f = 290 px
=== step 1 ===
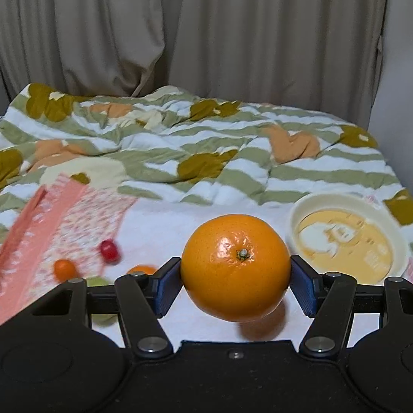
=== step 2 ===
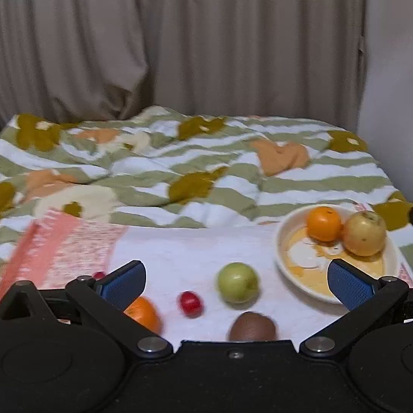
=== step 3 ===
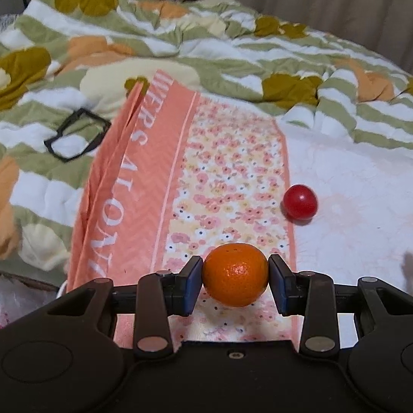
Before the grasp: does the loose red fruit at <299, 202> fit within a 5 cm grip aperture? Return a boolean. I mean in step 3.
true
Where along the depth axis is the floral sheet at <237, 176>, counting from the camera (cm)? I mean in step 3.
27.6 cm
